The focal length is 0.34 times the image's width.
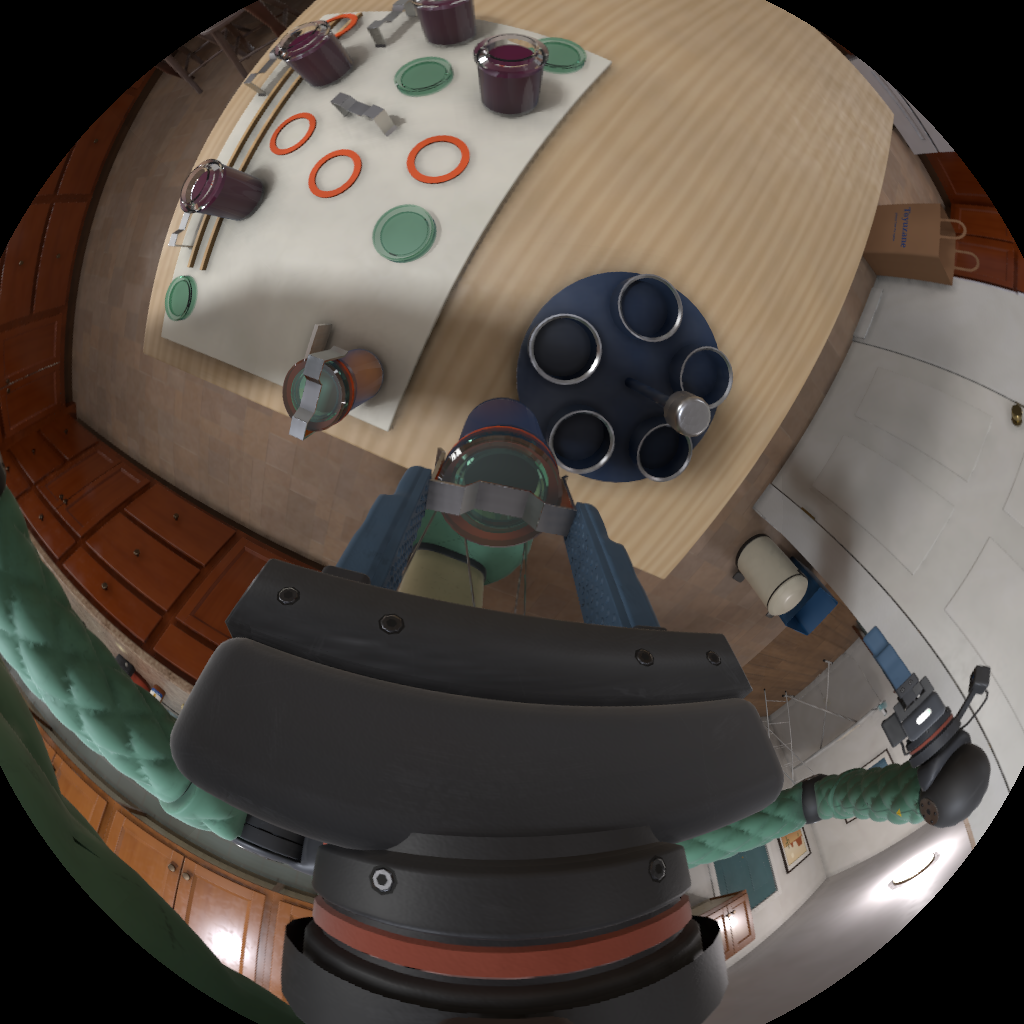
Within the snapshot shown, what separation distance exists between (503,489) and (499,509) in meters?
0.010

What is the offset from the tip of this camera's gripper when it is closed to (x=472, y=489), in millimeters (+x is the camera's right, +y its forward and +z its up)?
(-12, -6, 6)

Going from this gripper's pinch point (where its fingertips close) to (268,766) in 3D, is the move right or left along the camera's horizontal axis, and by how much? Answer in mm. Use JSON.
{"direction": "left", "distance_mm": 26}

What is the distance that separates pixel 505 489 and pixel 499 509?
1.0 cm

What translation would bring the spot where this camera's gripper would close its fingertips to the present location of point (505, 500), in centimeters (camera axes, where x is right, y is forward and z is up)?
(0.2, 0.1, 0.2)

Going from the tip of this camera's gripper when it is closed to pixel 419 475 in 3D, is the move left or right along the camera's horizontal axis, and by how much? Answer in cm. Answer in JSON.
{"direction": "left", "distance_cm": 3.2}

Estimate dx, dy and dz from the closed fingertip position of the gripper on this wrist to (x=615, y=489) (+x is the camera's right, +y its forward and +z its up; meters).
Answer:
(0.123, 0.228, 0.022)

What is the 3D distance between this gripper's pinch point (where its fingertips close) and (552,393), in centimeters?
19.9

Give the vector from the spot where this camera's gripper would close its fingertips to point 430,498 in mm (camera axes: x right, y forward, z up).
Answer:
(-30, -10, 2)

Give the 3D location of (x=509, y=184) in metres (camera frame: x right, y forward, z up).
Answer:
(-0.002, 0.210, 0.294)

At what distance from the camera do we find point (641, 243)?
0.244 m

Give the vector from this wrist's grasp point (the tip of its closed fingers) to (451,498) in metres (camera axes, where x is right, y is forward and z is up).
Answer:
(-0.021, -0.010, 0.002)

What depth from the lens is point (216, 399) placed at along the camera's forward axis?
1064 millimetres

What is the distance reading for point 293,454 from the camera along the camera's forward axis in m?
1.221

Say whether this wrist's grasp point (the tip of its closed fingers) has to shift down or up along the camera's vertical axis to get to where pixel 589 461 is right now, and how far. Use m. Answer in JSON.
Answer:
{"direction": "up", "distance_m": 0.047}

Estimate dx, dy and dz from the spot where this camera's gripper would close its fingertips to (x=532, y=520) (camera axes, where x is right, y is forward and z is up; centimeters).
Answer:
(1.4, 0.1, -0.7)

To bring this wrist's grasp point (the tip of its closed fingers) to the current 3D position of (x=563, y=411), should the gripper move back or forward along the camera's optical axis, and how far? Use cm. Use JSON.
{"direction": "forward", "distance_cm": 15.8}

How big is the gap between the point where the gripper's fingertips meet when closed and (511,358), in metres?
0.211

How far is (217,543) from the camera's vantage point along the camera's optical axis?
113.4cm

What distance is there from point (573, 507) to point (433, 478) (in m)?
0.062
